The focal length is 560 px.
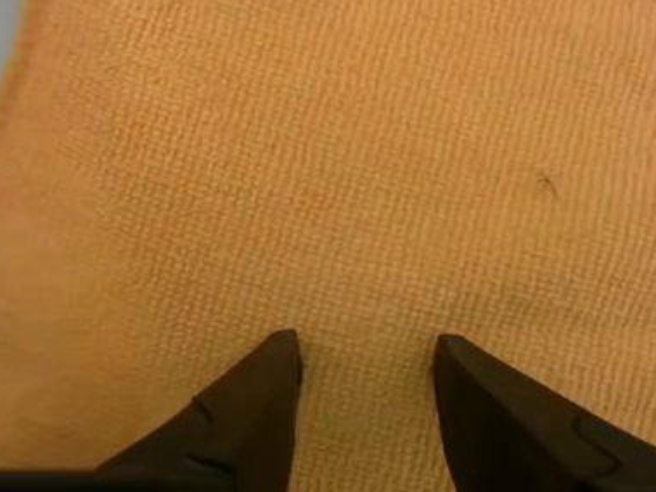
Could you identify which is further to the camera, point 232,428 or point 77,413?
point 77,413

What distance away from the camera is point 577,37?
4.72 inches

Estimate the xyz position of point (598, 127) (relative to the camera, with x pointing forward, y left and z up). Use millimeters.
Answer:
(118, -56, 25)

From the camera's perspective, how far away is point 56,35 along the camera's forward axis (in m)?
0.117

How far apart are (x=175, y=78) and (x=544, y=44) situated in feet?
0.256

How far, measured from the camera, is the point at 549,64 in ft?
0.391

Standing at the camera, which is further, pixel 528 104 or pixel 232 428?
pixel 528 104

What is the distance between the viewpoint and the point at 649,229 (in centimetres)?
11.6

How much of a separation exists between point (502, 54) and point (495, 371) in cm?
6.9

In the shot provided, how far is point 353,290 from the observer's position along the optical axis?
0.114 metres

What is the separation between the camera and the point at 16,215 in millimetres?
114

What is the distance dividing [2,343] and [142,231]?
0.036 meters

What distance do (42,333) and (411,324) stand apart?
74 mm

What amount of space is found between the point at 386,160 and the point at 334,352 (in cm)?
4.1

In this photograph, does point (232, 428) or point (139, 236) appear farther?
point (139, 236)

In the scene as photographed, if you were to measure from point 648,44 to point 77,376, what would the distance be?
137 mm

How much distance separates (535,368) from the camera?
0.367 ft

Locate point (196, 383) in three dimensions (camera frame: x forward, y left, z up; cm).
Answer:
(11.1, 2.6, -2.8)

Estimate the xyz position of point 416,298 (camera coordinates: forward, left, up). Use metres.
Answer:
(0.114, -0.018, -0.011)

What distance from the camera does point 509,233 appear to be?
0.377ft

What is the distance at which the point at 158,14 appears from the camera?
11.8 centimetres
